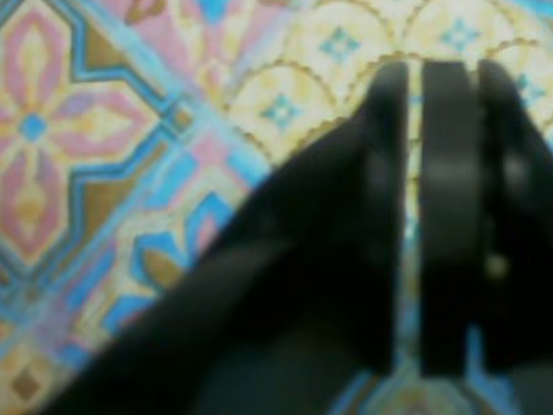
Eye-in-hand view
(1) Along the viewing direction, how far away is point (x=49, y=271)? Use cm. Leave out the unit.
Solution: 26.2
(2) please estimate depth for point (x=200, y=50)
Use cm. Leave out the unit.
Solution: 25.3
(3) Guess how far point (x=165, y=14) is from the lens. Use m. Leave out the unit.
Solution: 0.258
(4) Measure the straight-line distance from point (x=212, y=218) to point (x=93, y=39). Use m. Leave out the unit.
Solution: 0.075
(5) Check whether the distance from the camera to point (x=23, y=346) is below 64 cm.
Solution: yes
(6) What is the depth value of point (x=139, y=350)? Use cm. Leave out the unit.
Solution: 7.2
